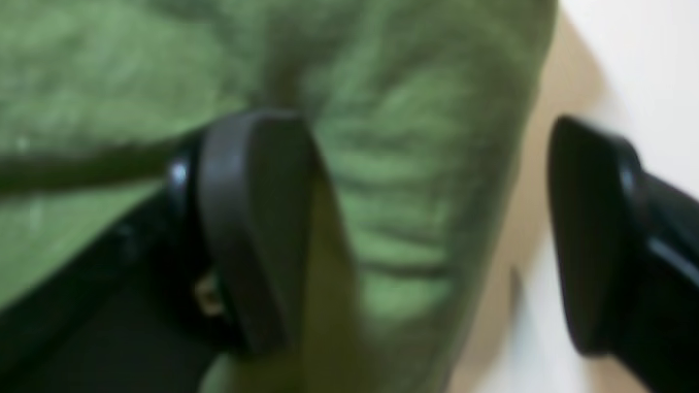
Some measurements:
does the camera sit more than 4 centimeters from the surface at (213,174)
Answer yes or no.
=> Yes.
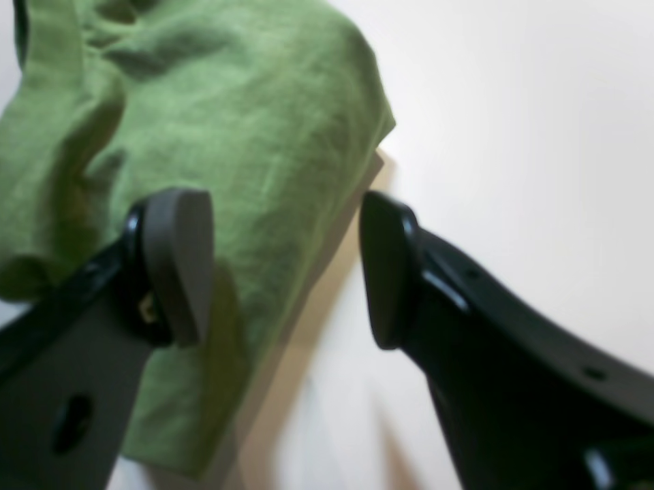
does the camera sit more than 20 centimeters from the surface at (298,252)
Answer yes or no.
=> No.
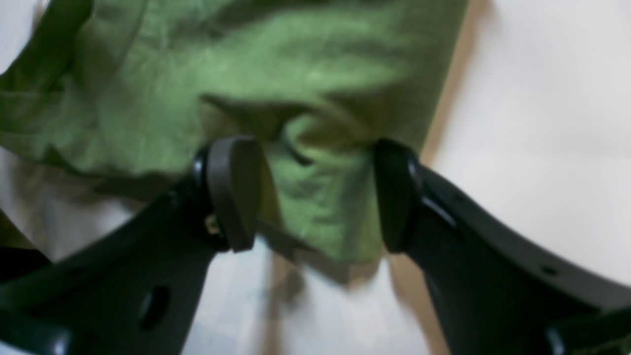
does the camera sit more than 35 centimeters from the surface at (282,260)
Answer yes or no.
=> No.
